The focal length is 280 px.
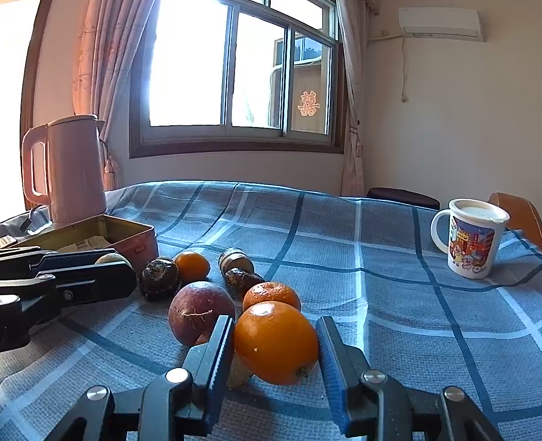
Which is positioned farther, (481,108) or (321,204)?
(481,108)

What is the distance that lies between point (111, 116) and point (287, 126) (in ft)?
4.22

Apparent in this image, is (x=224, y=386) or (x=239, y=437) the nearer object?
(x=224, y=386)

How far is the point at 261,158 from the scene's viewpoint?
1.79m

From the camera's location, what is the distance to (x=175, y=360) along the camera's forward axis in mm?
174

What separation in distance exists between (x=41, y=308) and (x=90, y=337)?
132 millimetres

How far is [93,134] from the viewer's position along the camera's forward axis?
0.47 meters

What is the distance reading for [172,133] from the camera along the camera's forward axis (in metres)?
1.36

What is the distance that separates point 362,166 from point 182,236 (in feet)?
8.17

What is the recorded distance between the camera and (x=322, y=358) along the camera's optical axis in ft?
0.31

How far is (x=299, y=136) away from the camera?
208.3cm

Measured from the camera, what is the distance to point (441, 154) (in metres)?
2.04

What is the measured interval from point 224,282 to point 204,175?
51.45 inches

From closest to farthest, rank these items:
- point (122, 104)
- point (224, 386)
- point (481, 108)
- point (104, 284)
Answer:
point (224, 386)
point (104, 284)
point (122, 104)
point (481, 108)

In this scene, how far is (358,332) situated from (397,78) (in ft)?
8.83

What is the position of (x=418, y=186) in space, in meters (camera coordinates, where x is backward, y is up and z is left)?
(-2.248, 0.344, -1.343)

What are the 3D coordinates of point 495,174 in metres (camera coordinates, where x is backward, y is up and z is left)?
(-1.703, 0.450, -1.857)

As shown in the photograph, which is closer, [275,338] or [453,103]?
[275,338]

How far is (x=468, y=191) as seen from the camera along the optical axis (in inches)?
75.17

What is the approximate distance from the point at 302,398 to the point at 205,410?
0.361 ft

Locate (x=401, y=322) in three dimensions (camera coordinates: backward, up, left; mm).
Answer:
(-226, -93, -124)

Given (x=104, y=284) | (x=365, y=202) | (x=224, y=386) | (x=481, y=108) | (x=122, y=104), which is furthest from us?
(x=481, y=108)

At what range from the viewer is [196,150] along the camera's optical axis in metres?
1.44
